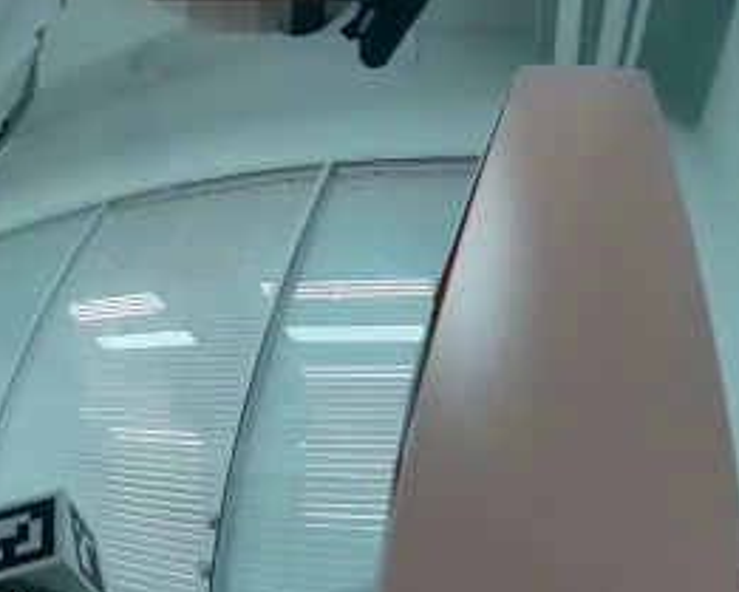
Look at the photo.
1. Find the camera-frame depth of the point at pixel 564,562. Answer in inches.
2.3
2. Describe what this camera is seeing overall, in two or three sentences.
An indoor view tilted upward, with a smooth pinkish-brown panel or box filling much of the frame. Behind it are framed glass panes with horizontal blinds and bright light reflections. The picture has a teal tint, and a dark object pokes in at the top edge.
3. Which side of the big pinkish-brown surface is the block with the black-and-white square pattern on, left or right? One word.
Left
